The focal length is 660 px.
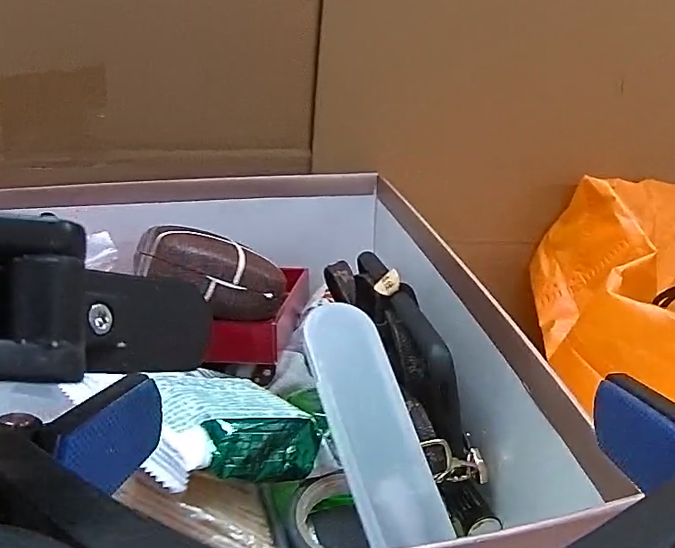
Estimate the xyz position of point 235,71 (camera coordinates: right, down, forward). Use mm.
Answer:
(-63, -121, 387)

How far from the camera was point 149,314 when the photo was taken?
129 mm

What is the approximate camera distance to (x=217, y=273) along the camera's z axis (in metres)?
0.266

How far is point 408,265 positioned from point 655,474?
0.260 m

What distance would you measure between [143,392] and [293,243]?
11.67 inches

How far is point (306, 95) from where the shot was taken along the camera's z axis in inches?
15.86

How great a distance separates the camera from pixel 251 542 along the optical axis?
206 mm

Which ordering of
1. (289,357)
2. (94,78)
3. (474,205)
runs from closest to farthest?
(289,357) < (94,78) < (474,205)

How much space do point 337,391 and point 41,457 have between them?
0.502 feet

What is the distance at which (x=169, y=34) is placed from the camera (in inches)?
14.51

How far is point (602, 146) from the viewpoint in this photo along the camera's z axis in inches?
17.28

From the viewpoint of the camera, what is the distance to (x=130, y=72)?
1.226ft

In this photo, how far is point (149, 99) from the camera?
1.255 feet

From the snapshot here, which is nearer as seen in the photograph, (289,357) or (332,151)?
(289,357)

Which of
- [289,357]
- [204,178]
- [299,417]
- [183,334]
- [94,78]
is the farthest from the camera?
[204,178]

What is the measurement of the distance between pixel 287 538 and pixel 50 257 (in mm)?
169

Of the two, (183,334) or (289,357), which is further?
(289,357)

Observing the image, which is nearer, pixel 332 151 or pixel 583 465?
pixel 583 465

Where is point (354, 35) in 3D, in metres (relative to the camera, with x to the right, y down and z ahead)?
(0.010, -0.145, 0.388)

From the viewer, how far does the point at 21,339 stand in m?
0.076

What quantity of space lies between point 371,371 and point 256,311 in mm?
66

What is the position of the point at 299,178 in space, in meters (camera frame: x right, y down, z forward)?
(-0.024, -0.059, 0.414)

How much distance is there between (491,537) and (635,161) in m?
0.378
